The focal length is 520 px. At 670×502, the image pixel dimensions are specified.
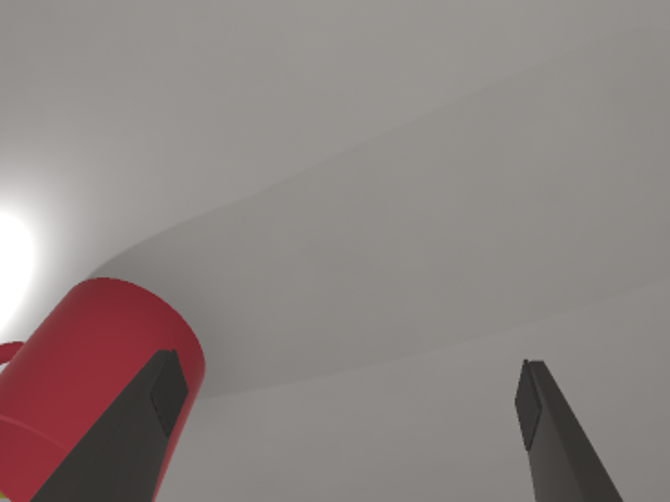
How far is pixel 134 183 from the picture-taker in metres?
0.21

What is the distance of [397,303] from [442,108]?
8.6cm

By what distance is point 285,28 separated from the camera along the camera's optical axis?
0.17 metres

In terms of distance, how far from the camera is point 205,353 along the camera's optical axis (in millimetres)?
249

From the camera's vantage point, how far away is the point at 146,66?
183mm

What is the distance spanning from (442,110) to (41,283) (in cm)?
21.3

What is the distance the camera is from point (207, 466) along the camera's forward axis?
298 mm

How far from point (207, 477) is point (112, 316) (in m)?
0.15

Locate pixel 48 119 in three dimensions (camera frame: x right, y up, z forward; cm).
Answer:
(-12.5, 5.3, 19.8)

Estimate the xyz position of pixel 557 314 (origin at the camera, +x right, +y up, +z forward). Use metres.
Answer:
(0.098, -0.030, 0.217)

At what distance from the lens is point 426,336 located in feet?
0.75

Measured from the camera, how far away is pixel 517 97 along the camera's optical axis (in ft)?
0.57

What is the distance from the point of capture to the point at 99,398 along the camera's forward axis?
0.584ft
